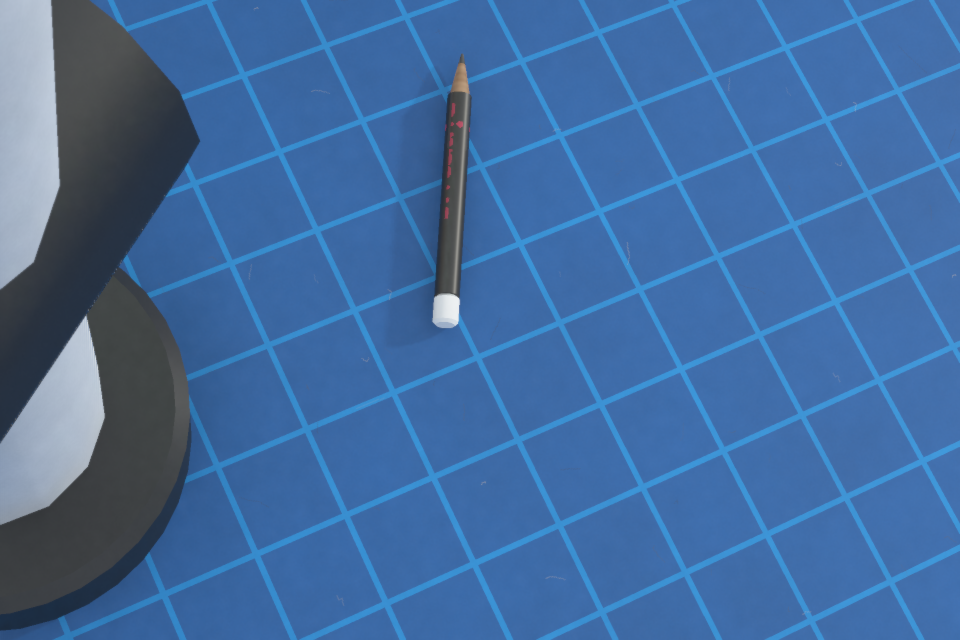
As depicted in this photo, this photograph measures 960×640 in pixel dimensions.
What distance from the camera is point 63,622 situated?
51.0 cm

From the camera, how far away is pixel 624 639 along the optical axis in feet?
1.74

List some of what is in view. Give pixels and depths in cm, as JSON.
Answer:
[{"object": "pen", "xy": [452, 201], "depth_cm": 56.0}]

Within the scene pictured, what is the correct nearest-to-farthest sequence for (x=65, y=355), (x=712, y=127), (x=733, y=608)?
(x=65, y=355)
(x=733, y=608)
(x=712, y=127)

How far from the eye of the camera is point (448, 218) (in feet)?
1.83

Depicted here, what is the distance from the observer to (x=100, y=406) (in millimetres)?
481

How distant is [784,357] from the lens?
0.57m

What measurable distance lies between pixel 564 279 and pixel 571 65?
0.08m

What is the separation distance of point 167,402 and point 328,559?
0.07m

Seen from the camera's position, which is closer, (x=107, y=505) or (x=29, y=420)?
(x=29, y=420)

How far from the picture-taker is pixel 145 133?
34.9cm

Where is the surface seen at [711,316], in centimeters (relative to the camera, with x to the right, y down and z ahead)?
(7.4, -0.1, 56.8)

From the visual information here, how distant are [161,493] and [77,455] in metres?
0.03

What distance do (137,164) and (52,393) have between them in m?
0.09

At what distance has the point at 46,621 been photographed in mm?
505

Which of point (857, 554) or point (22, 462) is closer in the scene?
point (22, 462)

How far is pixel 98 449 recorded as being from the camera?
0.49 m

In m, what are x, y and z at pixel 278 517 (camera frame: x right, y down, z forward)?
(-0.060, 0.059, 0.528)
